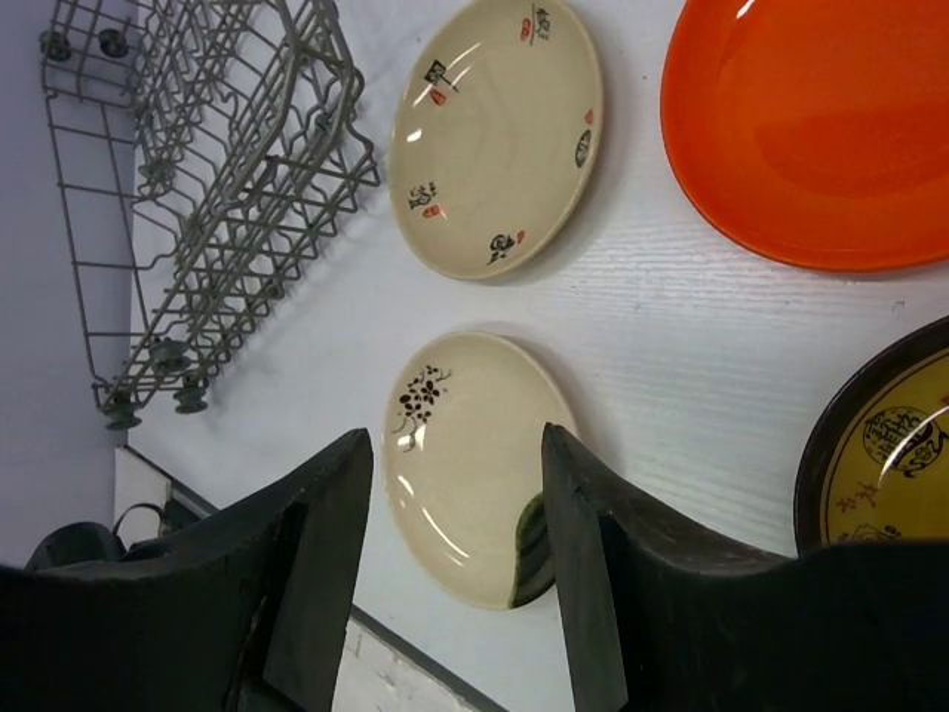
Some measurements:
> Determine the left-right offset of the cream plate at x=498, y=117 from the fingertips. Report lengths in millimetres.
Right: 19 millimeters.
> Which way should I jog the tool to line it up with the orange plate at x=805, y=107, left or right?
Right.
> How far in front of the tool tip does the orange plate at x=805, y=107 sit along the gripper's axis, ignoring sideways offset, in millimetres?
Approximately 131 millimeters.
> depth from camera for the cream plate at x=498, y=117
Report lengths in millimetres.
Approximately 325 millimeters.
